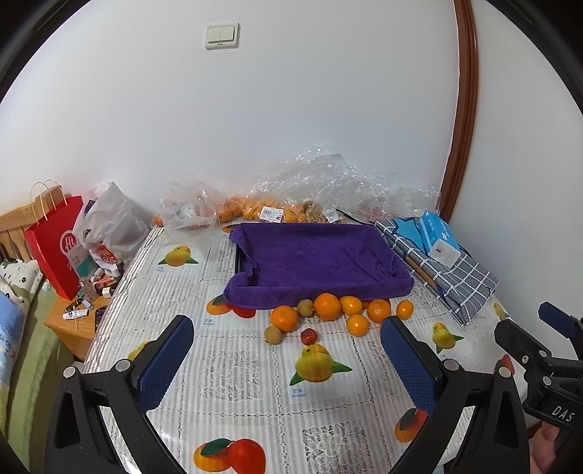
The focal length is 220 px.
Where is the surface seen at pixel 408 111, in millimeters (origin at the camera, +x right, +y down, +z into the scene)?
(380, -449, 529)

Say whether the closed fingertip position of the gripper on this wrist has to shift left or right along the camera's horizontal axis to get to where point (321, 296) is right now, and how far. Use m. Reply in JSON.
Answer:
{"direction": "right", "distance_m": 0.052}

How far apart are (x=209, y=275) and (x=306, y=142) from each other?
0.44m

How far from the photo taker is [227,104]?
0.49 metres

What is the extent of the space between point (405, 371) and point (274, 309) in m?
0.27

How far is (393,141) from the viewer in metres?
0.59

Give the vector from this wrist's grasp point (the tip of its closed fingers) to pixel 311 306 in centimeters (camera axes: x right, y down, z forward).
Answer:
(3.7, 5.0, 21.3)

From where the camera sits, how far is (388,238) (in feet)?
1.66

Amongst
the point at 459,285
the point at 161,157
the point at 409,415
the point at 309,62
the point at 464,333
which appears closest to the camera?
the point at 409,415

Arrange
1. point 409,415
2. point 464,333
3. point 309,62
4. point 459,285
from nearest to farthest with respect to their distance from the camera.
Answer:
point 409,415, point 464,333, point 459,285, point 309,62

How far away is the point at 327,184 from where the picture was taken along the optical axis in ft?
2.01

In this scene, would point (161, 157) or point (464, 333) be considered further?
point (161, 157)

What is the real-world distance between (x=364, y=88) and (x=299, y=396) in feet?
2.40

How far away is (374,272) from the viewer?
0.44m

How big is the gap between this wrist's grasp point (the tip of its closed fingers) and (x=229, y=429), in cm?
19.6

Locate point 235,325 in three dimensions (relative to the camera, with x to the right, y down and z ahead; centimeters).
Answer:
(-8.1, 11.1, 32.5)

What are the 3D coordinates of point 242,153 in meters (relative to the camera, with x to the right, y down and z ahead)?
(-0.130, -0.280, 0.578)

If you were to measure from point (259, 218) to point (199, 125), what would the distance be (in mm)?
323

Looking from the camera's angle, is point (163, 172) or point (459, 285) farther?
point (163, 172)

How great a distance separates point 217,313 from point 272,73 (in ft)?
1.94

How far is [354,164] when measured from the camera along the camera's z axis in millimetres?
628

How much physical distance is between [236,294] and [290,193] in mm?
360

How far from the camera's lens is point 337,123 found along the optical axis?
1.817 feet

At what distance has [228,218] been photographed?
571mm

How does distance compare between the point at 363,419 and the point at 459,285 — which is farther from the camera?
the point at 459,285

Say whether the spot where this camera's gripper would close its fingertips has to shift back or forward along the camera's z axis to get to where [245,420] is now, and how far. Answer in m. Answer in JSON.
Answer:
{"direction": "forward", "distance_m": 0.078}

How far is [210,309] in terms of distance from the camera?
0.34m
